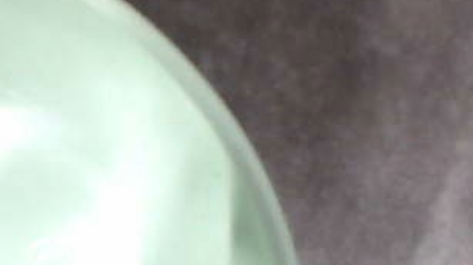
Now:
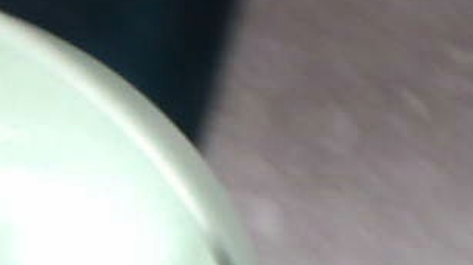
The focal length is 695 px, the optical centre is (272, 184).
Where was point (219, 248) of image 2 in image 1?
moved
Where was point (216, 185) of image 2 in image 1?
moved
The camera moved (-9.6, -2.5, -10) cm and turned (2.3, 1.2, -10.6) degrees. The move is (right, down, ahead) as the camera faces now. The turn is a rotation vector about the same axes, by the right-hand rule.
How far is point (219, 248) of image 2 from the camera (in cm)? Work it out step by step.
Match in image 1: it moved, so can't triangulate
Depth ≈ 9.8 cm
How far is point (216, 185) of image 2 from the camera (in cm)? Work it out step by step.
Match in image 1: it moved, so can't triangulate
Depth ≈ 10.2 cm
